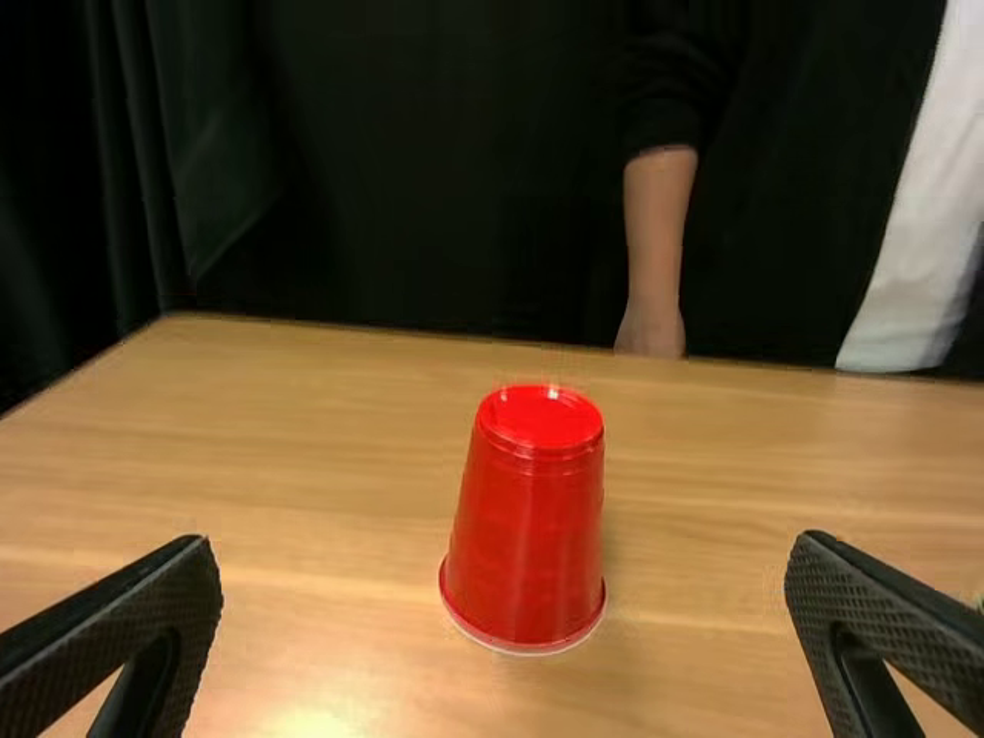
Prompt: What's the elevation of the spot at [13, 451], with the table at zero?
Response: 0.0 inches

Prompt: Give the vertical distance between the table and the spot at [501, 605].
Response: 1.0 inches

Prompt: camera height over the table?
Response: 10.2 inches

